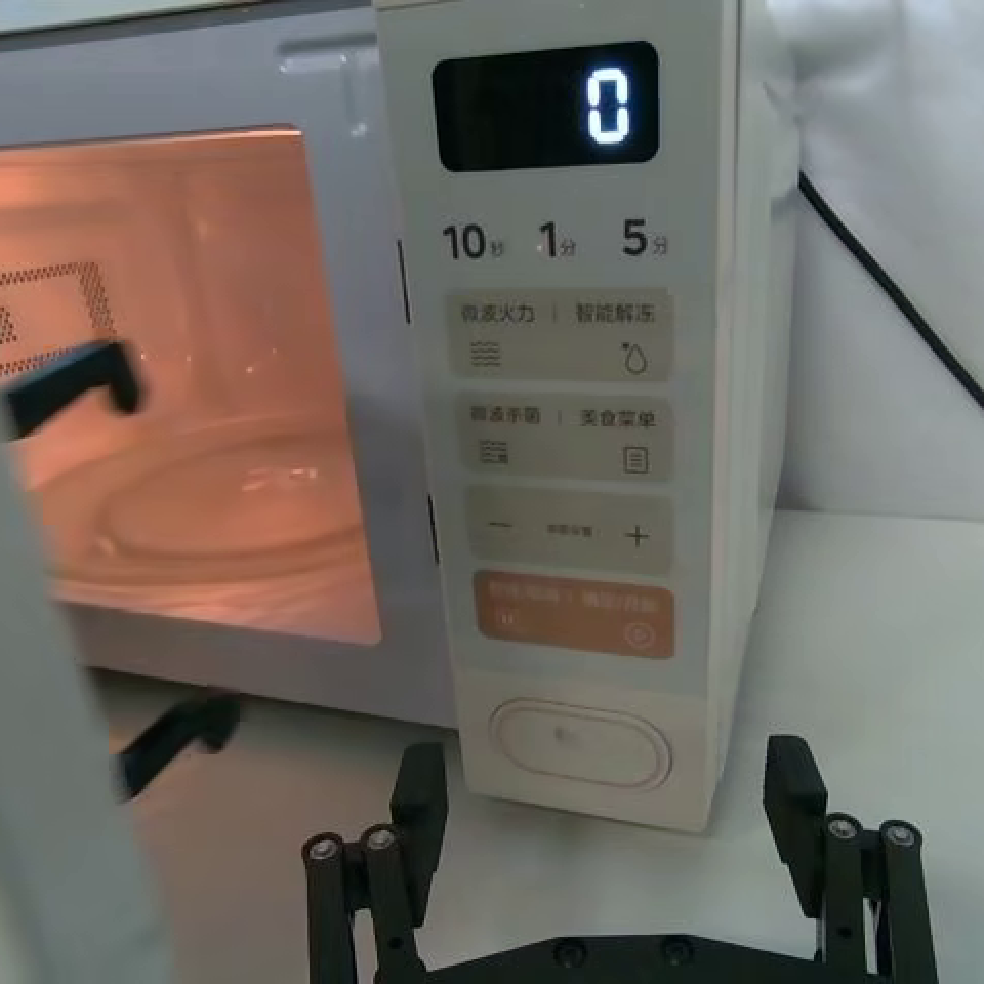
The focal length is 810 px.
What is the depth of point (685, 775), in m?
0.242
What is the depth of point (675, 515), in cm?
20.9
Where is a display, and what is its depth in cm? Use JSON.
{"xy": [564, 107], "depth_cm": 17.9}
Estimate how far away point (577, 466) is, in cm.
21.2
